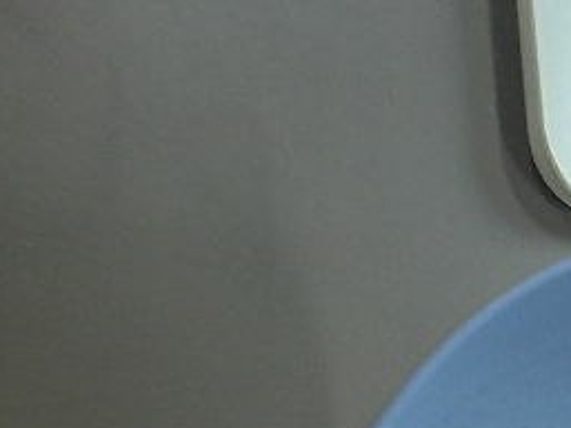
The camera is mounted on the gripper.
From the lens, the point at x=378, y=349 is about 360 mm away.
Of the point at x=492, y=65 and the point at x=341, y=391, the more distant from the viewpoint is the point at x=492, y=65.
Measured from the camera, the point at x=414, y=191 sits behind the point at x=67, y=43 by 67 mm.
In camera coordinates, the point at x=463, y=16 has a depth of 427 mm.
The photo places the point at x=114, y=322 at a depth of 305 mm.
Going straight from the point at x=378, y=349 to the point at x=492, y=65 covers 135 mm.
